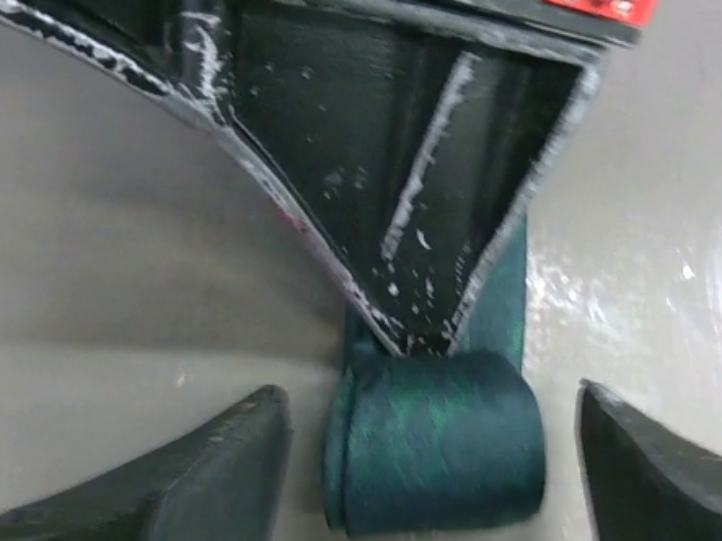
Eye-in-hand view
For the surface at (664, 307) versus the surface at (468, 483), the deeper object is the surface at (664, 307).
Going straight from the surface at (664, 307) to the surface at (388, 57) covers 110 millimetres.
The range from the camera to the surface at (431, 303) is 138 millimetres.
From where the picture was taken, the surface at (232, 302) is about 163 millimetres away.
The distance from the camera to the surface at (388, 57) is 108 millimetres.
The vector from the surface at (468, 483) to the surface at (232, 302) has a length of 74 millimetres.
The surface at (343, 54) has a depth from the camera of 106 millimetres.
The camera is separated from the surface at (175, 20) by 94 millimetres.
